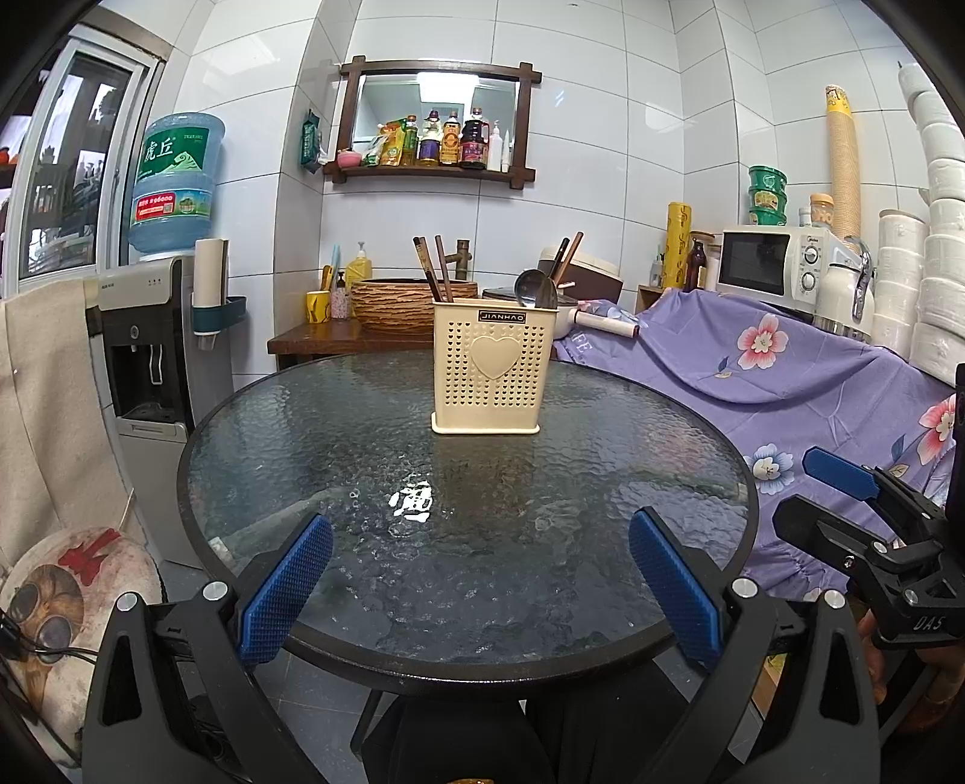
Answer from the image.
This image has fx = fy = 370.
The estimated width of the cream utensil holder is 13.3cm.
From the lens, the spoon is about 44.9cm away.
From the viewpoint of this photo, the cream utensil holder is 42.3cm away.
